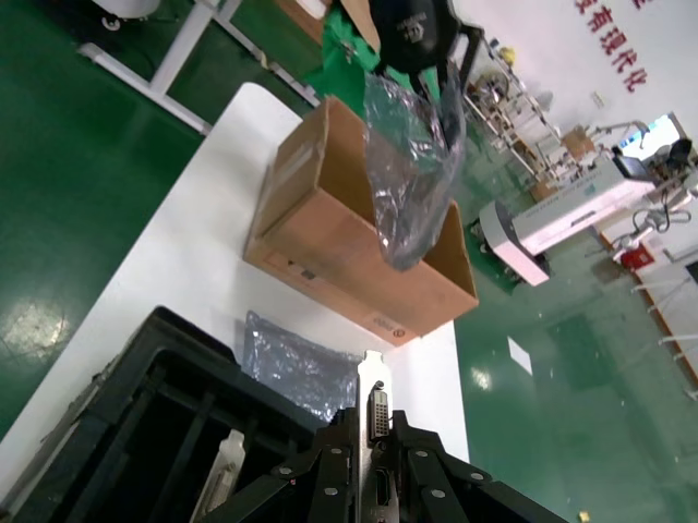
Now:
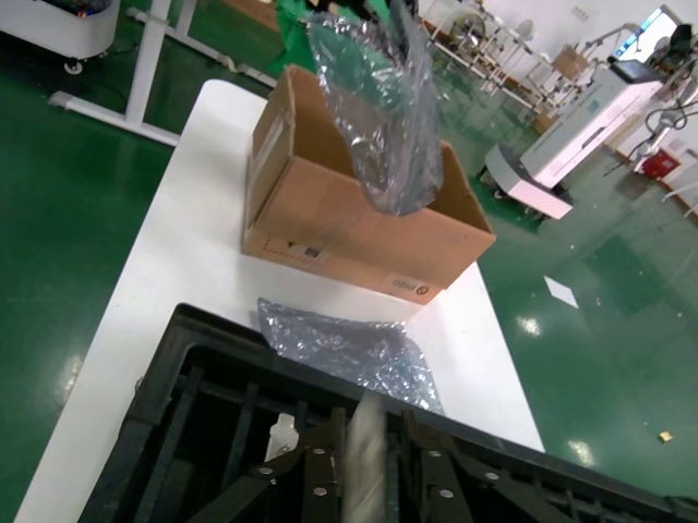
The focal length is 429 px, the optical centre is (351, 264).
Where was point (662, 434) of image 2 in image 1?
[581, 513]
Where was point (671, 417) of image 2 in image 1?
[592, 498]
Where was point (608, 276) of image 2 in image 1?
[566, 350]
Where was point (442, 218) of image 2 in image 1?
[435, 274]
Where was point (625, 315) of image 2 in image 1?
[573, 391]
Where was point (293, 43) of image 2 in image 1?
[332, 62]
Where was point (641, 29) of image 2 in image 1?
[648, 129]
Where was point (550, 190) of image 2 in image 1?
[532, 256]
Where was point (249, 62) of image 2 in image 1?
[281, 63]
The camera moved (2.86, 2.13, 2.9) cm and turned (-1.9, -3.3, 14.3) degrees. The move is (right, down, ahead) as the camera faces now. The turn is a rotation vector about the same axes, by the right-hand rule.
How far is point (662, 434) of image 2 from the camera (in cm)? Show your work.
In image 1: (581, 513)
Lens distortion: small
Without the rotation = (581, 513) rotated by (1.9, 3.3, -14.3) degrees = (664, 435)
Disparity in x = 664 - 662 = 2 px, too small to triangulate
Depth ≈ 235.8 cm
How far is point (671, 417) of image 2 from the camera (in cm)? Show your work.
In image 1: (592, 498)
Lens distortion: small
Without the rotation = (592, 498) rotated by (1.9, 3.3, -14.3) degrees = (672, 418)
Disparity in x = 672 - 671 = 1 px, too small to triangulate
Depth ≈ 254.6 cm
